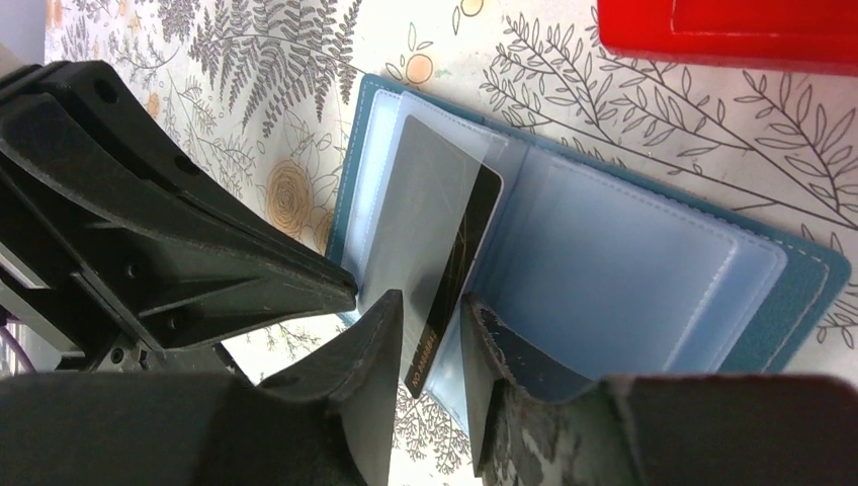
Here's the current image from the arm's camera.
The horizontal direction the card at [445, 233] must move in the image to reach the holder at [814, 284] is right.
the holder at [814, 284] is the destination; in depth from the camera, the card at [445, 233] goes closer
